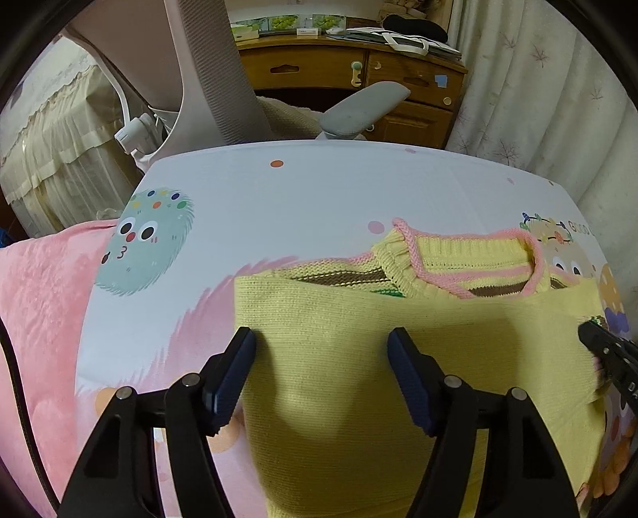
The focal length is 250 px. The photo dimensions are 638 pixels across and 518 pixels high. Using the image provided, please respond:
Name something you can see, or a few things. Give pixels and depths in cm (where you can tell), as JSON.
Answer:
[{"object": "pale curtain", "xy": [538, 100]}, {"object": "bed sheet", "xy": [279, 199], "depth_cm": 19.2}, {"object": "wooden desk", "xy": [339, 68], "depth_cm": 55.9}, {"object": "pink blanket", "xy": [40, 299]}, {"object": "grey chair armrest", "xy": [359, 108], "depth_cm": 28.3}, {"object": "yellow knit sweater", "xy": [359, 311], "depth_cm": 12.4}]

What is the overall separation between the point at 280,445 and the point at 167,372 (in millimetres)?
82

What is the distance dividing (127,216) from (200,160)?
9.9 centimetres

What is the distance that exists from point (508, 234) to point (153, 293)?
29.4cm

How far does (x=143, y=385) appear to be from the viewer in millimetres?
113

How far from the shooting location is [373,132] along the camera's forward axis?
755 millimetres

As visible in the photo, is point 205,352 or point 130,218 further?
point 130,218

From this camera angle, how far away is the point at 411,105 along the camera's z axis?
65.1cm

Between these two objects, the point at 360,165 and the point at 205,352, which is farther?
the point at 360,165

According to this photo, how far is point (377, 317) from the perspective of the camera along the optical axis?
4.88 inches

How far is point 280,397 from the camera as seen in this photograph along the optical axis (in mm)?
103

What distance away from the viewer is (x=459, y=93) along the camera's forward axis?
1.885 feet

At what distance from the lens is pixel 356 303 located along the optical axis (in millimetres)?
126

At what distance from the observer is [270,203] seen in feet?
0.624

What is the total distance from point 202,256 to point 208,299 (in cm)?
3.5

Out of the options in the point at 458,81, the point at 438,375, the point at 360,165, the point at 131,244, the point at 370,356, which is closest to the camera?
the point at 438,375

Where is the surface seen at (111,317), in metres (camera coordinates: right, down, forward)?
(-0.156, 0.035, 0.134)

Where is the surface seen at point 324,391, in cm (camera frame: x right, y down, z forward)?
(0.3, 5.6, 10.4)
